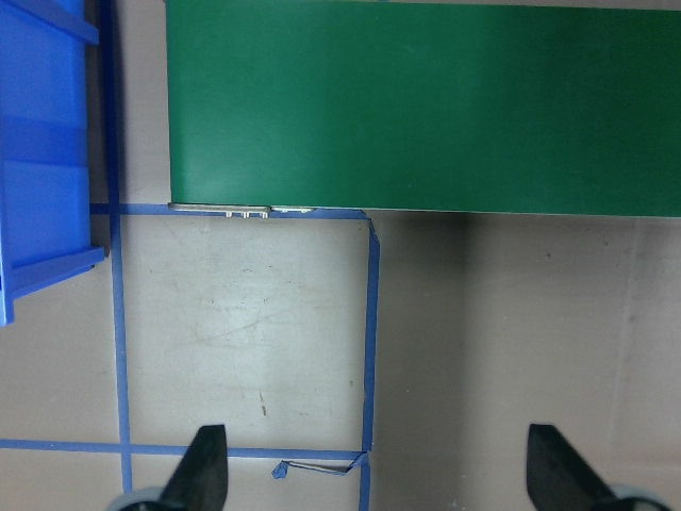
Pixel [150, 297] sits 0.469 metres from the camera.
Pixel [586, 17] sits 0.358 metres from the camera.
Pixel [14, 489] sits 0.504 metres from the camera.
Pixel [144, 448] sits 0.494 metres from the camera.
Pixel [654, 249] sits 0.454 metres from the camera.
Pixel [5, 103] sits 0.332 metres from the camera.
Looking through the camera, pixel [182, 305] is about 0.470 metres away.
